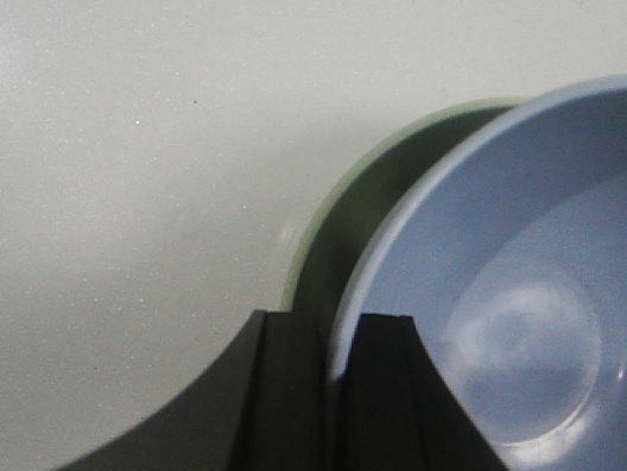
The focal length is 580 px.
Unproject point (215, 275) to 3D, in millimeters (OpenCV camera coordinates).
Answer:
(-34, 14, 204)

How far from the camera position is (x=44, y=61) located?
0.199 m

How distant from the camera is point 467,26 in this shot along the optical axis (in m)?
0.215

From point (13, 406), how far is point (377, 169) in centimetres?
14.5

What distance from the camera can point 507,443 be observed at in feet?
0.539

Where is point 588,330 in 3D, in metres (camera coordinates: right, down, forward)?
(0.078, 0.027, 0.165)

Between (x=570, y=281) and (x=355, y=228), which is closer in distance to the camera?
(x=570, y=281)

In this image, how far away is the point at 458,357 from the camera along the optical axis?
6.31 inches

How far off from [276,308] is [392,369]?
4.58 inches

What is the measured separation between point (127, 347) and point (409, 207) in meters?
0.127

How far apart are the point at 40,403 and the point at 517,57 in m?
0.207

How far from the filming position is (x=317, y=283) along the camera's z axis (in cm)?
20.4

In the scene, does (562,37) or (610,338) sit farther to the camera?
(562,37)

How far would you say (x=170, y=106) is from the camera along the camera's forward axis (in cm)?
20.3

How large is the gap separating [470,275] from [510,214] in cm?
2.0

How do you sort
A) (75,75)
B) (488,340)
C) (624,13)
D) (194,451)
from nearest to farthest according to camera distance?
(194,451) → (488,340) → (75,75) → (624,13)

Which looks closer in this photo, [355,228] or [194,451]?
[194,451]

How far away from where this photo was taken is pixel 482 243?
150mm

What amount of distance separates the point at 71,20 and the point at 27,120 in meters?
0.037

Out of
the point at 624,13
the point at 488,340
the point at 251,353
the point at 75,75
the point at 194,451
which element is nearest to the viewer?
the point at 194,451

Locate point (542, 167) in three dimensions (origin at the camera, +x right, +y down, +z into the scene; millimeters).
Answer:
(53, -16, 134)

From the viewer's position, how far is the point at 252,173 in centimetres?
20.6

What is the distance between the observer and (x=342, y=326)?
10.6cm
